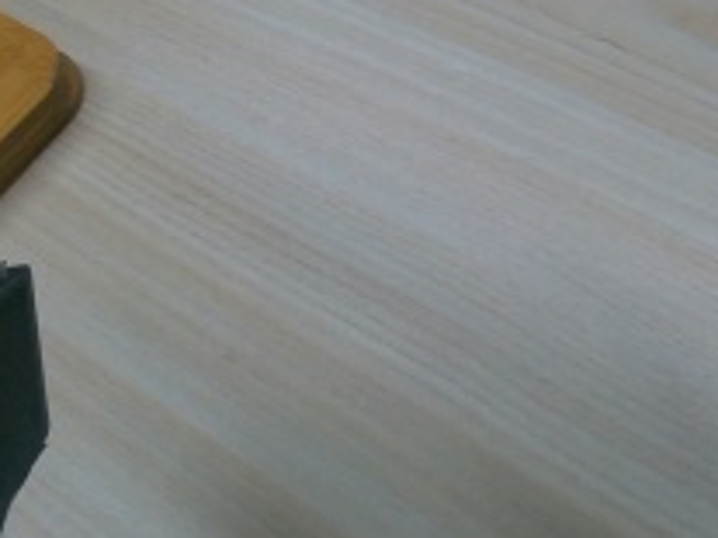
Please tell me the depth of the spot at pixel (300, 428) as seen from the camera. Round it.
14cm.
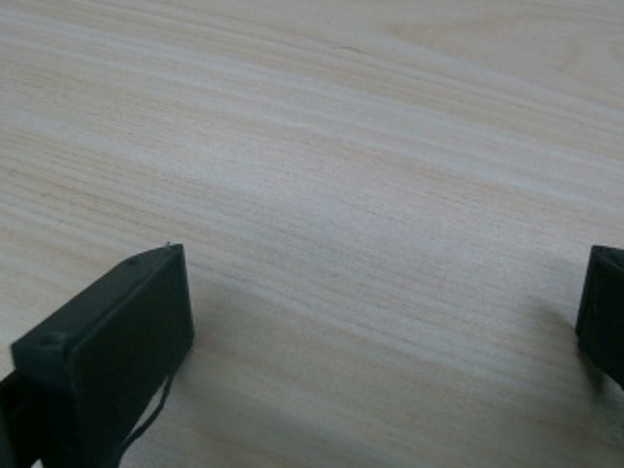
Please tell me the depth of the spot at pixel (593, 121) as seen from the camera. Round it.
12cm.
